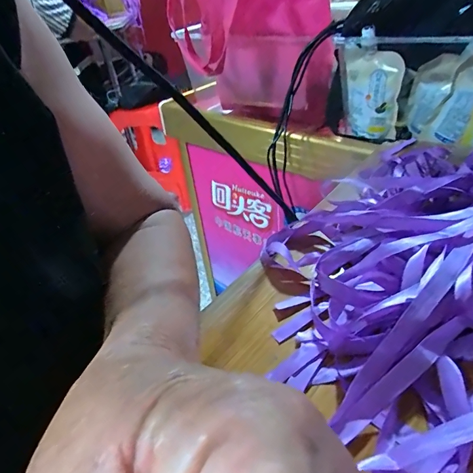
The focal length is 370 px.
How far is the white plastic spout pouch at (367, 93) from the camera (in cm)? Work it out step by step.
Opposite edges: (366, 47), (366, 138)
Actual size ≈ 11.8 cm
Size in the image = 138 - 47 = 91 px
Depth = focal length × actual size / size in the image = 370 × 11.8 / 91 = 48.0 cm
